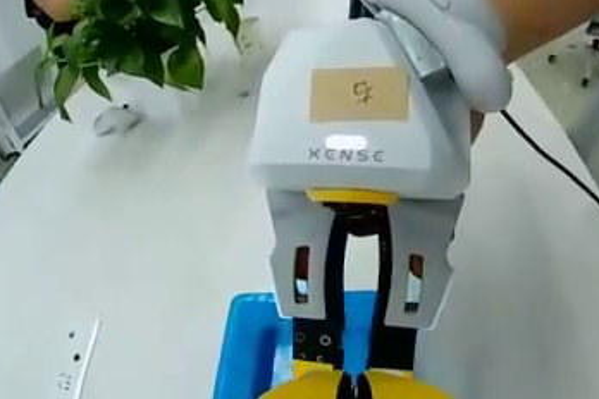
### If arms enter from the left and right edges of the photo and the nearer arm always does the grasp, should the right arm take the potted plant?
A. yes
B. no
B

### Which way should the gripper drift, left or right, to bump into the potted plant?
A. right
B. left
B

